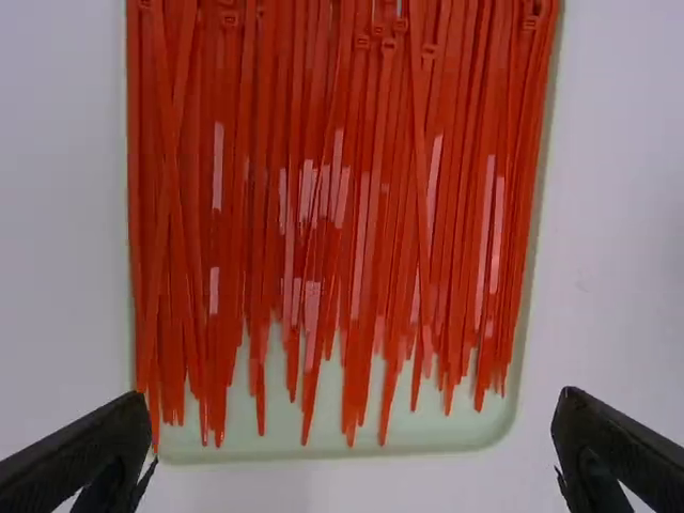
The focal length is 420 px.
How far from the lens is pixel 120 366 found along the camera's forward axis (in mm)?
257

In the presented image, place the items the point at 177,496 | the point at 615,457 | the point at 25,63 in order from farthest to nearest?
the point at 177,496
the point at 25,63
the point at 615,457

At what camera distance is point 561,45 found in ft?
0.915

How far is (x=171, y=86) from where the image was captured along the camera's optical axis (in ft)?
0.767

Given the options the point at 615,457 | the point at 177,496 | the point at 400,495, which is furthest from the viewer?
the point at 400,495

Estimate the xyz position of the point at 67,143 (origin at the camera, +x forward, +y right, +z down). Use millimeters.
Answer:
(235, -161, -67)

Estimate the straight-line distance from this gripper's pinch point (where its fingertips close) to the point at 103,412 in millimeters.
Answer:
51

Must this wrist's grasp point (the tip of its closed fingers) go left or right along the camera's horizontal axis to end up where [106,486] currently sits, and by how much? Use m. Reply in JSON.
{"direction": "left", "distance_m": 0.049}

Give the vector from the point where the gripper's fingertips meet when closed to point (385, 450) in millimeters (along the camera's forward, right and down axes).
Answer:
(204, 24, 102)

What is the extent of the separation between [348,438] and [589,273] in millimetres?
214

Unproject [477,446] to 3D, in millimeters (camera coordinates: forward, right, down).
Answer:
(311, 94, 139)

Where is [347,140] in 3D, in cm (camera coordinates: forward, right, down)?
(25.9, -0.2, -7.4)

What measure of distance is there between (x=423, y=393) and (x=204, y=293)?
0.166 meters

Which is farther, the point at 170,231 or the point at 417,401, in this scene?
the point at 417,401

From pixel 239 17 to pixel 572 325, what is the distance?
0.307m

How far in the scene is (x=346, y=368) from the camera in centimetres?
28.5

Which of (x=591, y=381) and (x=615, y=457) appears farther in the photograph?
(x=591, y=381)

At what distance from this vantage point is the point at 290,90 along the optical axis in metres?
0.250

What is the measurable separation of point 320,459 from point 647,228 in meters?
0.296

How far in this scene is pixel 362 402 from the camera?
29.1 centimetres

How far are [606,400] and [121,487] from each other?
0.355 meters

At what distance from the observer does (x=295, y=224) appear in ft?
0.862

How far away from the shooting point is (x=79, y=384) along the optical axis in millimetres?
255

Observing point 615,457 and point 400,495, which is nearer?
point 615,457

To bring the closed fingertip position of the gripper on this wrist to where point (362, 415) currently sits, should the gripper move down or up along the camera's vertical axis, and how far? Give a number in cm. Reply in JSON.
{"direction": "down", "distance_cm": 7.4}

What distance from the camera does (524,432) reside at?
0.320 m

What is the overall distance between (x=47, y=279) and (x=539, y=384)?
34.0cm
